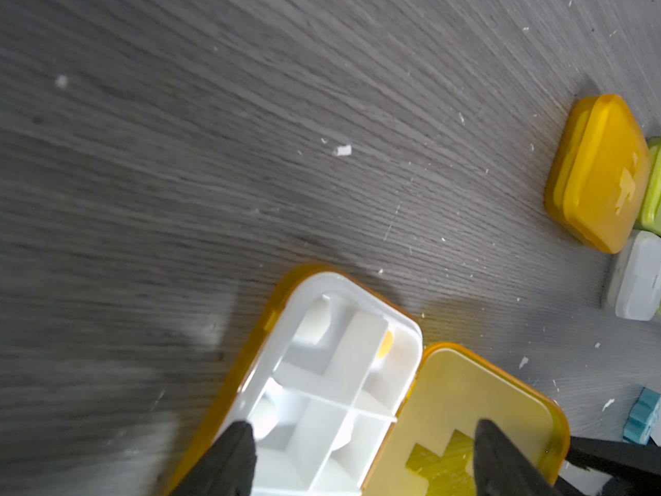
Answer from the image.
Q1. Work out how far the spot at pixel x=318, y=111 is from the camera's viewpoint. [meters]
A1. The depth is 0.108 meters.

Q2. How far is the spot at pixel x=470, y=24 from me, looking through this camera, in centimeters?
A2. Its depth is about 13.4 centimeters.

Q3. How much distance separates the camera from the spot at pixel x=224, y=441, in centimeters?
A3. Roughly 8.6 centimeters.

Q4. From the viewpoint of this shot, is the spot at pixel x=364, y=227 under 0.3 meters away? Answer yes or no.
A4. Yes.

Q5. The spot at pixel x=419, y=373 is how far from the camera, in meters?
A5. 0.144 meters.

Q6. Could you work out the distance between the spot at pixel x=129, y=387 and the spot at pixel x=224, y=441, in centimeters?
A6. Approximately 3.0 centimeters.

